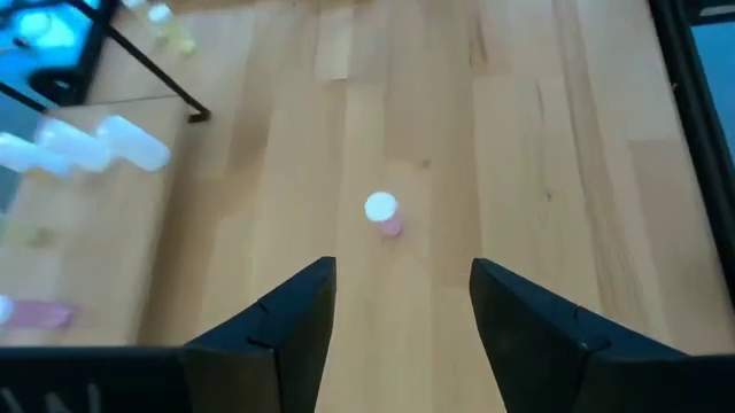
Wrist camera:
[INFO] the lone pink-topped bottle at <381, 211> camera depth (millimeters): 314
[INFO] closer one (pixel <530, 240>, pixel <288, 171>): pixel <530, 240>
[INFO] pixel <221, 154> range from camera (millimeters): 443
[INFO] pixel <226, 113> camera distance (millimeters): 463
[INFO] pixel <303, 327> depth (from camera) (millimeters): 71
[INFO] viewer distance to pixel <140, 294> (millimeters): 355
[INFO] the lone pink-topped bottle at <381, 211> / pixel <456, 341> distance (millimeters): 132
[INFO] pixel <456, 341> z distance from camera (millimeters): 325
